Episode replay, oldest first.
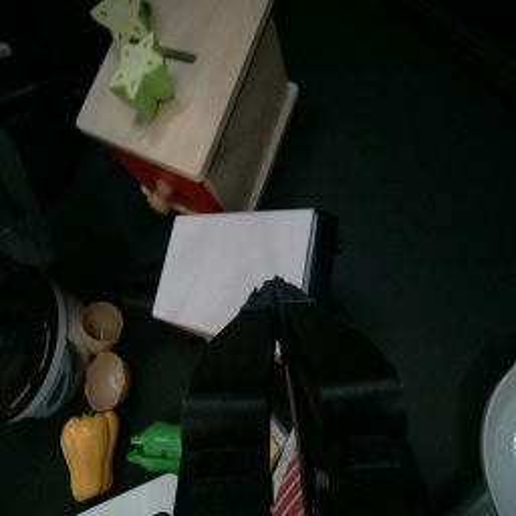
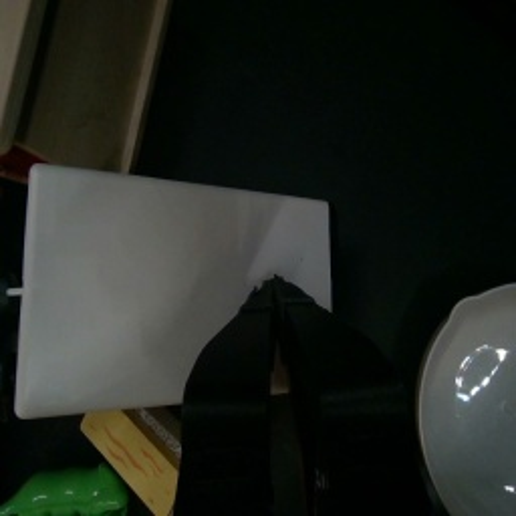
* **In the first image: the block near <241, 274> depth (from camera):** 21.6 centimetres
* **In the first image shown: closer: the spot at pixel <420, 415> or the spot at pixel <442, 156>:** the spot at pixel <420, 415>
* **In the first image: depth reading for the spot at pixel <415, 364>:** 25.5 centimetres
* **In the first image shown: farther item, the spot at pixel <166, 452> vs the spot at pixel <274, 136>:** the spot at pixel <274, 136>
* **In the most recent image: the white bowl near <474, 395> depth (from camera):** 19.1 centimetres
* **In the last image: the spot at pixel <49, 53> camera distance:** 16.2 centimetres
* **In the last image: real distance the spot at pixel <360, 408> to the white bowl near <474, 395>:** 16.7 centimetres
